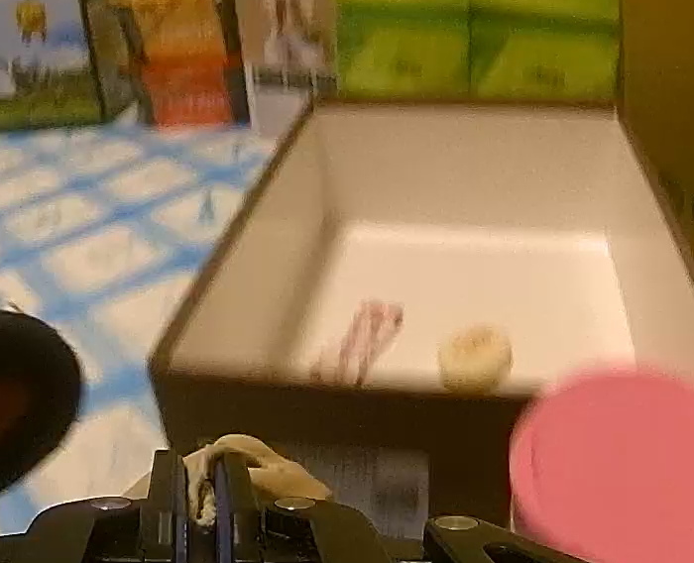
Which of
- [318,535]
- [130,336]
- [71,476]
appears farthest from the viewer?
[130,336]

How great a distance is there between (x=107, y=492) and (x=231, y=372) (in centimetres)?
15.3

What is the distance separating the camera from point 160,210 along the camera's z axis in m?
0.687

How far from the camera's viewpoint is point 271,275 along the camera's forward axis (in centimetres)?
45.5

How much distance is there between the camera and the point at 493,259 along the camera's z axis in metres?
0.579

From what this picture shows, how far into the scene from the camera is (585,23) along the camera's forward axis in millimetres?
562

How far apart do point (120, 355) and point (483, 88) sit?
0.380 meters

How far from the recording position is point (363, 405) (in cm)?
28.3

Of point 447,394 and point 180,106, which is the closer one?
point 447,394

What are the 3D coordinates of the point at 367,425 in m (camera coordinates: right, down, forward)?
(0.009, 0.056, 0.288)

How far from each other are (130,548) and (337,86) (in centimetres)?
68.9

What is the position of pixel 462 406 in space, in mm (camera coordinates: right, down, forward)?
(44, 46, 273)

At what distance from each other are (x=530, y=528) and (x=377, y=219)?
43.7 centimetres

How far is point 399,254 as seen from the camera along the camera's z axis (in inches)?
23.26

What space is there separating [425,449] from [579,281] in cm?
30.4

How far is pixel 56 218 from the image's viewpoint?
68.4 cm

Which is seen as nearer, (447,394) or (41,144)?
(447,394)

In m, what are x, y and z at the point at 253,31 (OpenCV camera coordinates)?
(-0.092, -0.264, 0.748)

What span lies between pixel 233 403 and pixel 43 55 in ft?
2.446

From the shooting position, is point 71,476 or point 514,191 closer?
point 71,476

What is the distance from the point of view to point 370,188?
1.994ft

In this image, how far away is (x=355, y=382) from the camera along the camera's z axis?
0.914 ft

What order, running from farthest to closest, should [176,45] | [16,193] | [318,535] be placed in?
[176,45]
[16,193]
[318,535]
